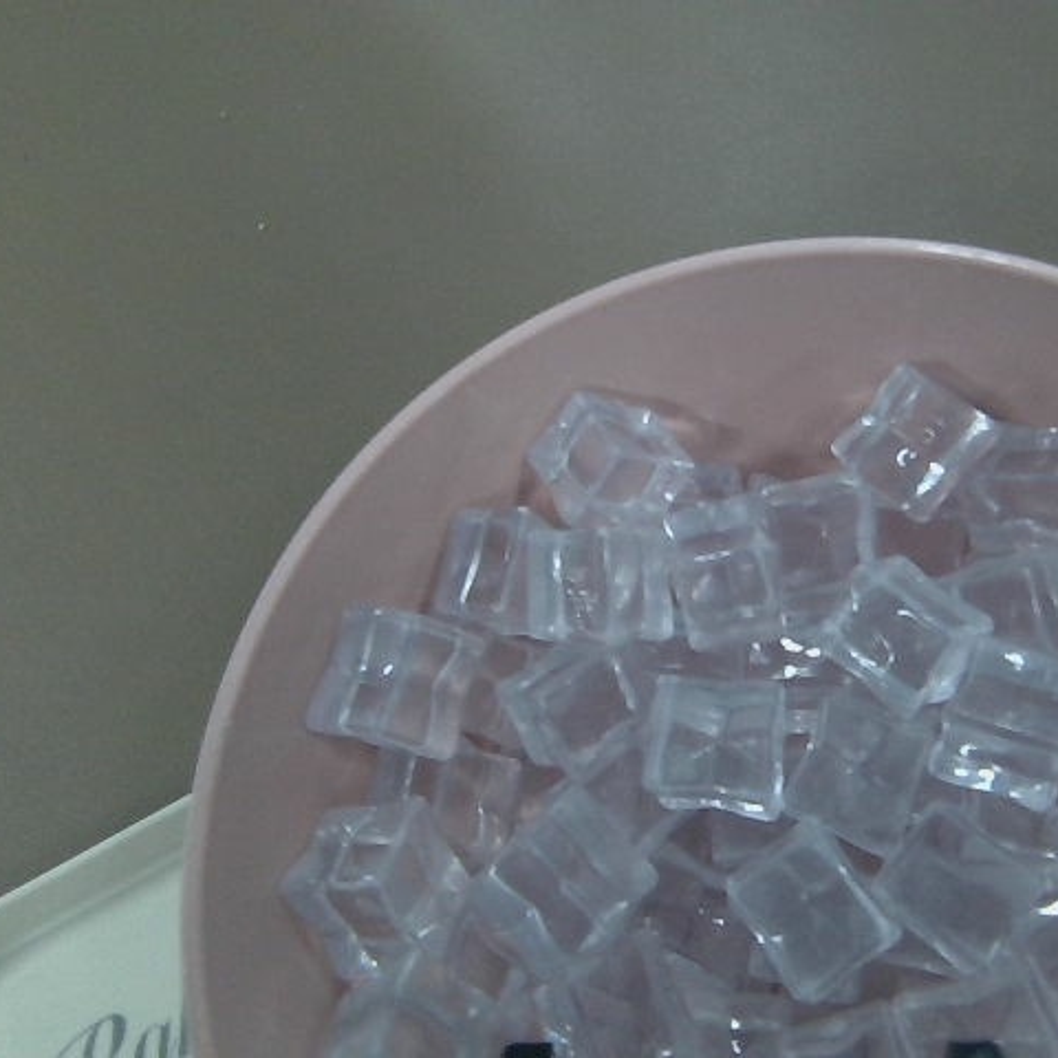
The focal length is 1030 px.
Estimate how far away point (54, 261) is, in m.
0.342
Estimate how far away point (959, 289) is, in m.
0.190
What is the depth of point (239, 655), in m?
0.168
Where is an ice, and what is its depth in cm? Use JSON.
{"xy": [920, 439], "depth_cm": 20.4}
